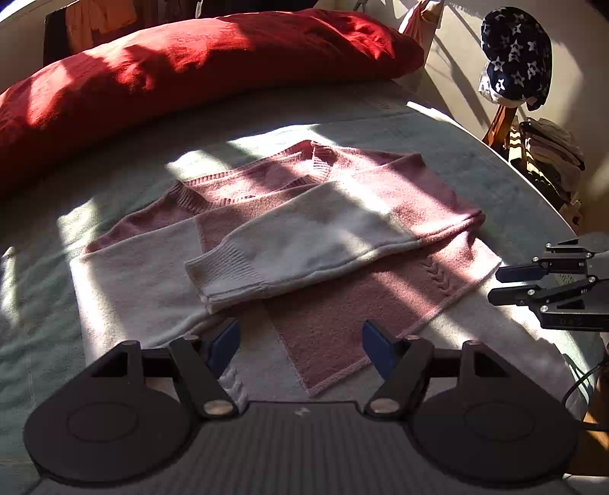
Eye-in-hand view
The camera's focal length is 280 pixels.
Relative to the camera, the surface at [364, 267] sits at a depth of 270 millimeters.
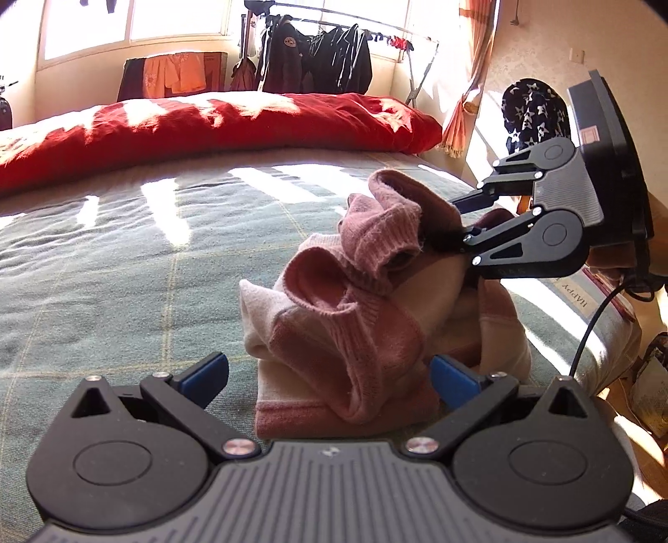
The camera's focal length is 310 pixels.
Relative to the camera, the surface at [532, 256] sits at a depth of 165 millimeters.
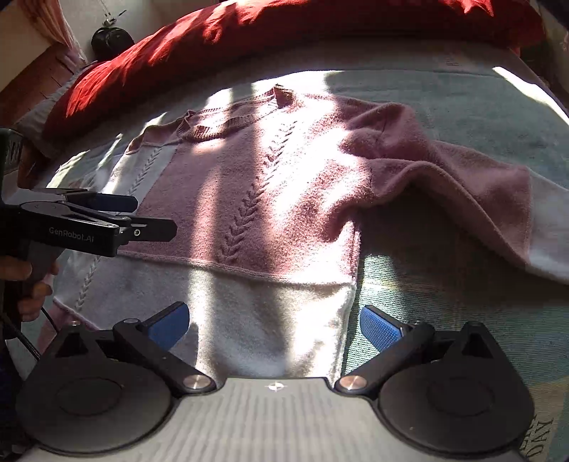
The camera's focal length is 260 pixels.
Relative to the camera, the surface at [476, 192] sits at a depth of 186 millimeters.
